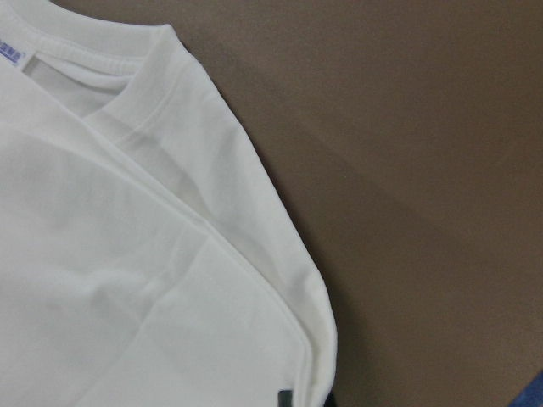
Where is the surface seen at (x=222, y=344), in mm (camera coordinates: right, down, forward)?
(-24, 70, 192)

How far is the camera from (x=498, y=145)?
0.599ft

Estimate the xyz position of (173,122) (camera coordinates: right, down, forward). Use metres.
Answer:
(-0.053, -0.043, 0.211)

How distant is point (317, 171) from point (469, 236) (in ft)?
0.257

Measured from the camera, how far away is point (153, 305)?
0.207 meters

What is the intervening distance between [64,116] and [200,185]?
3.54 inches

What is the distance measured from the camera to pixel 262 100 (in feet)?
0.665

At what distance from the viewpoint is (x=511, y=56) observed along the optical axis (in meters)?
0.181

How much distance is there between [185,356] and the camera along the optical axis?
0.201m

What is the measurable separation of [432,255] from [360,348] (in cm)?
5.8

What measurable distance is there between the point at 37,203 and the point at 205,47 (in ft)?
0.425

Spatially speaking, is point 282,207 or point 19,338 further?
point 19,338

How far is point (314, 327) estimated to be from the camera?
6.60 inches

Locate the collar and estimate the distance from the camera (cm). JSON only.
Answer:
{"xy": [102, 69], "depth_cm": 21.7}

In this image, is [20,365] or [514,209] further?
[20,365]

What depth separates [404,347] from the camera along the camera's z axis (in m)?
0.191

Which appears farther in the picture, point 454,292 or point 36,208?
point 36,208

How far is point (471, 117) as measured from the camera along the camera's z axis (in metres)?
0.185
